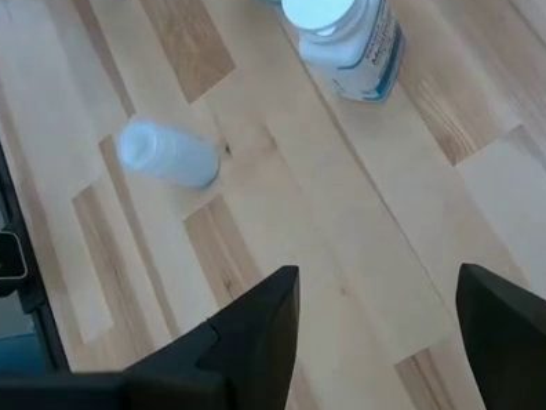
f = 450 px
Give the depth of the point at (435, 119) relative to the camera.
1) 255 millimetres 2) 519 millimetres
1
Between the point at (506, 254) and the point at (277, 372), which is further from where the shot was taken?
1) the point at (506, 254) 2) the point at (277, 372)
1
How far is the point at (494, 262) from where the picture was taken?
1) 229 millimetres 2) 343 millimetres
1
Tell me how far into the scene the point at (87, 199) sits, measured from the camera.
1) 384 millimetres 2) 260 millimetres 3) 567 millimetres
1
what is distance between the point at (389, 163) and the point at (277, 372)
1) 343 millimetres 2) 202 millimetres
2
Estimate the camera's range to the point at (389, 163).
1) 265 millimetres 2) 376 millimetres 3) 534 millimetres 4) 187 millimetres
1
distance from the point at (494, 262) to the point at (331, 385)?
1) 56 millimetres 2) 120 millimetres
2
